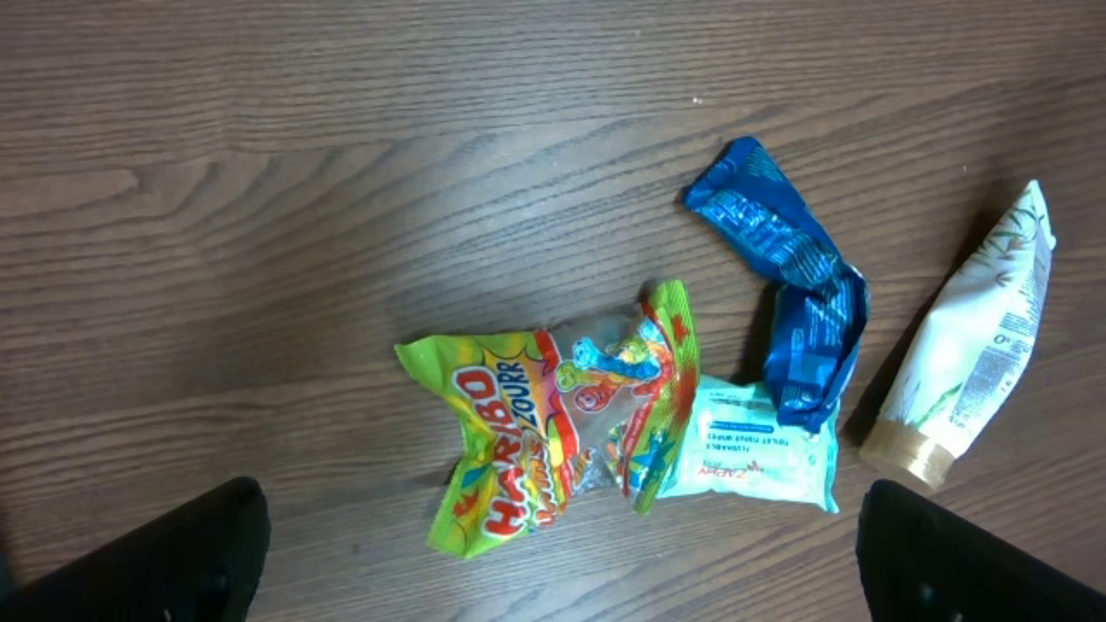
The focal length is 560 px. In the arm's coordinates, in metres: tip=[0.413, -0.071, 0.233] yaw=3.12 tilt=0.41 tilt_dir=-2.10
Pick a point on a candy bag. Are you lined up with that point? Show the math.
Candy bag: at (757, 458)
Where the gripper would land: (471, 338)
Offset right in the image ≈ 0.173 m
Offset up in the image ≈ -0.076 m
Image right, in the arm's axes = (cos(yaw), sin(yaw)) = (cos(3.12), sin(3.12)) = (-1.000, 0.022)
Image up, in the arm's axes = (-sin(yaw), cos(yaw)) = (-0.022, -1.000)
Move = offset right × image right + offset up × image up = 0.173 × (-1.000, 0.022) + (-0.076) × (-0.022, -1.000) = (-0.171, 0.080) m
New position = tip + move = (0.413, -0.071) + (-0.171, 0.080) = (0.242, 0.009) m
Distance to move = √((-0.171)² + 0.080²) = 0.189 m
Lined up (within 0.02 m)? 0.189 ≥ 0.02, so no
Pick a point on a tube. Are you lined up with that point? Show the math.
Tube: at (961, 370)
Where the gripper would land: (471, 338)
Offset right in the image ≈ 0.304 m
Offset up in the image ≈ -0.023 m
Image right, in the arm's axes = (cos(yaw), sin(yaw)) = (cos(3.12), sin(3.12)) = (-1.000, 0.022)
Image up, in the arm's axes = (-sin(yaw), cos(yaw)) = (-0.022, -1.000)
Move = offset right × image right + offset up × image up = 0.304 × (-1.000, 0.022) + (-0.023) × (-0.022, -1.000) = (-0.303, 0.030) m
New position = tip + move = (0.413, -0.071) + (-0.303, 0.030) = (0.110, -0.041) m
Distance to move = √((-0.303)² + 0.030²) = 0.304 m
Lined up (within 0.02 m)? 0.304 ≥ 0.02, so no
